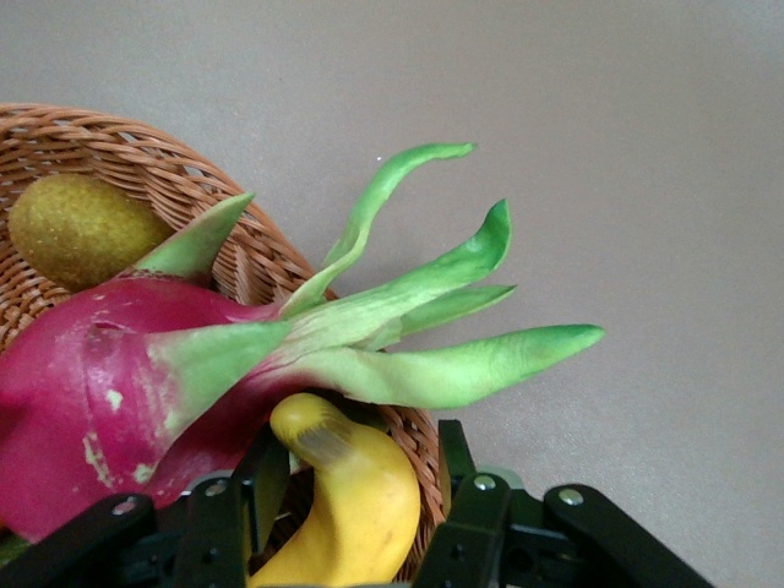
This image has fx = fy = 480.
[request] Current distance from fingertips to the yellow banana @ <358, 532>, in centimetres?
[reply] 2.3
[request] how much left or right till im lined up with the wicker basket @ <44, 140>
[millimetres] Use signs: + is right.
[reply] -154
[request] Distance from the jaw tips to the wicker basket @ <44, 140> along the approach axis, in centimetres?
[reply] 7.4
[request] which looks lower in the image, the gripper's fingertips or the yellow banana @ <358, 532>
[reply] the yellow banana @ <358, 532>
